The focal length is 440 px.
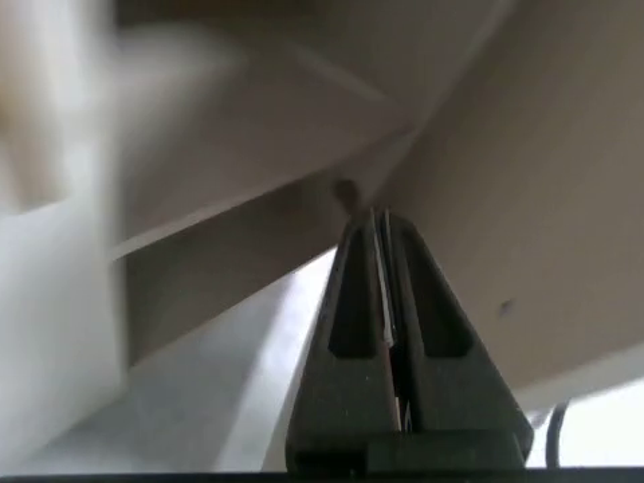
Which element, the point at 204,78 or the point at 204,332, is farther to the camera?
the point at 204,332

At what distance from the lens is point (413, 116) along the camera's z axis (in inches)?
20.83

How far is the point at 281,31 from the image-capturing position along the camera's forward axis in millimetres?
550

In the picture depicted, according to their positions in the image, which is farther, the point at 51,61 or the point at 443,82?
the point at 443,82

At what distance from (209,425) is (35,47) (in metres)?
0.611

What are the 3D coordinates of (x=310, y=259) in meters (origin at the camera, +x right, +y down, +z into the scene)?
(-0.017, 0.030, 0.724)

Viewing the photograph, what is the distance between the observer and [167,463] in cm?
61.6

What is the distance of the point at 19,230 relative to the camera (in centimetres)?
22.3

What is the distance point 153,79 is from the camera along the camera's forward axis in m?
0.431

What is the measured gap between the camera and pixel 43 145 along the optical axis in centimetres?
18.9

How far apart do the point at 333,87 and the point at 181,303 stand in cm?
34.6

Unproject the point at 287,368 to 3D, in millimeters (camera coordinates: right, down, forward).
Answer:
(-57, 218, 752)

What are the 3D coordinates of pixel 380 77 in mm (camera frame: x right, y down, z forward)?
(74, -204, 542)

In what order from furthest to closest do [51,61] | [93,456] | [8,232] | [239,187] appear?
[93,456] > [239,187] > [8,232] > [51,61]

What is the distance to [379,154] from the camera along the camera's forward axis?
590mm

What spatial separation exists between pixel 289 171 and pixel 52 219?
0.233 metres

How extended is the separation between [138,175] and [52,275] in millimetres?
118

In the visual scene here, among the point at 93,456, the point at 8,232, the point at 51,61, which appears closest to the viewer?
the point at 51,61

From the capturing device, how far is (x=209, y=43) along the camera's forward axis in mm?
493

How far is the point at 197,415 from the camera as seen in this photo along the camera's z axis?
65.5cm

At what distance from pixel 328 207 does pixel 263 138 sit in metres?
0.282

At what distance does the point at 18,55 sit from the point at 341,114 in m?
0.382

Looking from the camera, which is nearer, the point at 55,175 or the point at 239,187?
the point at 55,175
